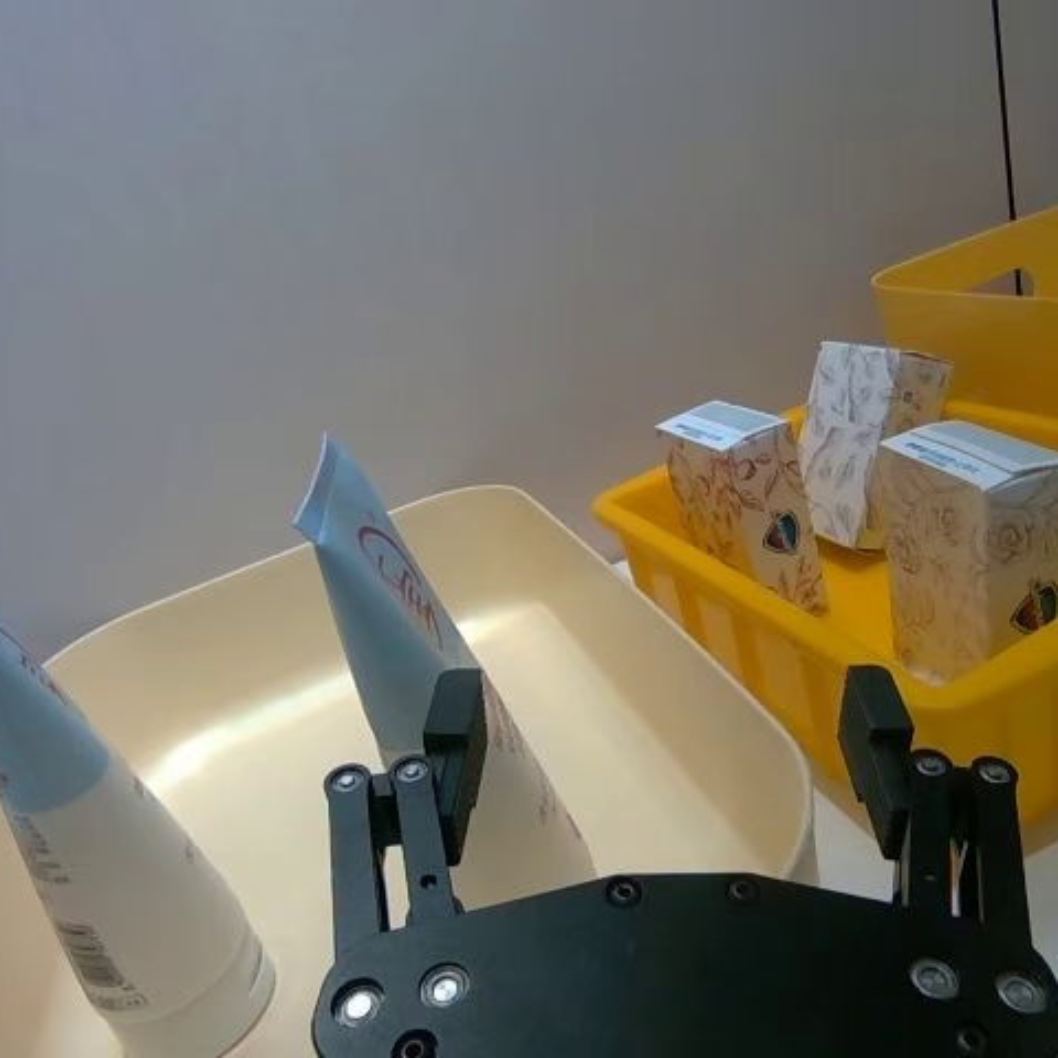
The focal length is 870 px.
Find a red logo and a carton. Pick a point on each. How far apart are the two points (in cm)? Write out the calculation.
Red logo: pixel (400, 574), depth ≈ 21.5 cm
Carton: pixel (977, 501), depth ≈ 27.3 cm
Gap in the image plane ≈ 16.8 cm
Depth gap = 27.3 - 21.5 = 5.8 cm
Distance = √(gap in the image plane² + depth gap²) = √(16.8² + 5.8²) = 17.8 cm
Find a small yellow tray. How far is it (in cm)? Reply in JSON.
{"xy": [219, 684], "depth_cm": 45.0}
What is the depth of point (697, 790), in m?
0.316
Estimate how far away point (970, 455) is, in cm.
28.7
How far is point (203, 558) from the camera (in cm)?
44.3
